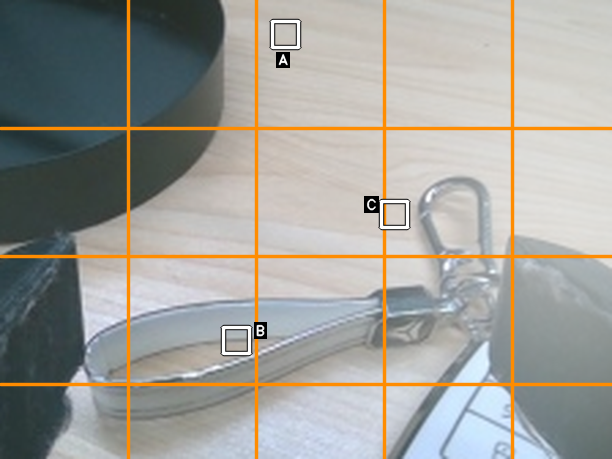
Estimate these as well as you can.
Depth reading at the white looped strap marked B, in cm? 15.8
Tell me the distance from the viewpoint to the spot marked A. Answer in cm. 27.1
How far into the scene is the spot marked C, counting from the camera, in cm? 19.8
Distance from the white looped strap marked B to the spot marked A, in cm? 16.3
